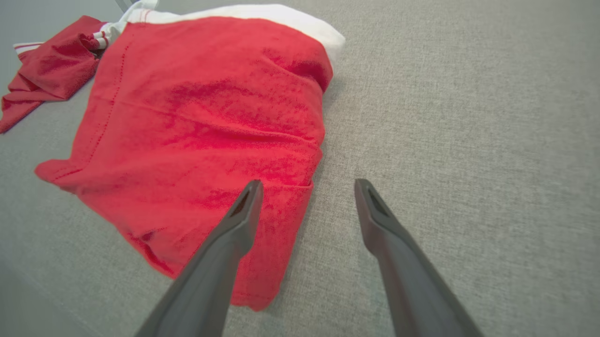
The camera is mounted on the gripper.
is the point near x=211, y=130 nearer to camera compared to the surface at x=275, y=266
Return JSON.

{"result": false}

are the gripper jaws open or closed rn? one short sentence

The gripper jaws are open.

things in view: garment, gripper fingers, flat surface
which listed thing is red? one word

Garment

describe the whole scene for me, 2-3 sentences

A red fabric item with white trim lies bunched up on a plain grey surface, with a narrower red and white part at the upper left. Two dark gripper fingers reach in from the bottom edge, the left one overlapping the fabric in view. The right side of the surface is empty.

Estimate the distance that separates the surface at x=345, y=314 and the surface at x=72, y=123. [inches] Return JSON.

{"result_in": 13.1}

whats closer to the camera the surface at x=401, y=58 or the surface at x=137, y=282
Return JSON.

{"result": "surface at x=137, y=282"}

